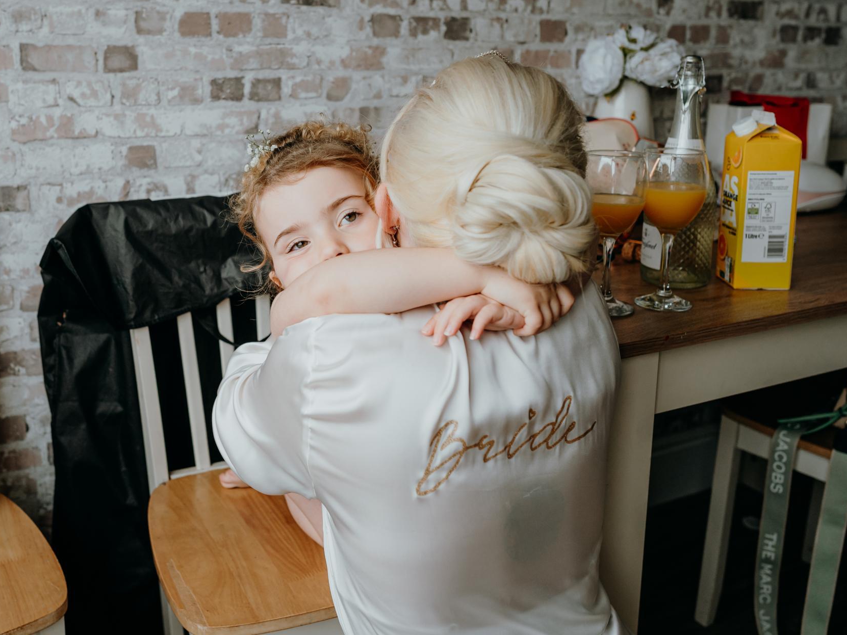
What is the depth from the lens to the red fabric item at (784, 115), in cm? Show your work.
Edge pixels: (729, 104), (809, 104)
True span across the view ≈ 23.1 cm
Span in the image = 809 − 729 = 80 px
Focal length ≈ 770 px
Distance from the camera = focal length × true span ÷ span in the image = 770 × 23.1 ÷ 80 = 222.3 cm
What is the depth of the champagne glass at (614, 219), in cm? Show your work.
Edge pixels: (617, 150), (610, 316)
True span across the view ≈ 26.2 cm
Span in the image = √((617 − 610)² + (316 − 150)²) = 166 px
Distance from the camera = focal length × true span ÷ span in the image = 770 × 26.2 ÷ 166 = 121.5 cm
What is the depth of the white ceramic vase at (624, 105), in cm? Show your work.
Edge pixels: (593, 114), (652, 114)
True span across the view ≈ 15.9 cm
Span in the image = 652 − 593 = 59 px
Distance from the camera = focal length × true span ÷ span in the image = 770 × 15.9 ÷ 59 = 207.5 cm
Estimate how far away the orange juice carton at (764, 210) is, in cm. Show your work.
Edge pixels: (766, 111), (751, 289)
True span across the view ≈ 31.6 cm
Span in the image = √((766 − 751)² + (289 − 111)²) = 179 px
Distance from the camera = focal length × true span ÷ span in the image = 770 × 31.6 ÷ 179 = 135.9 cm
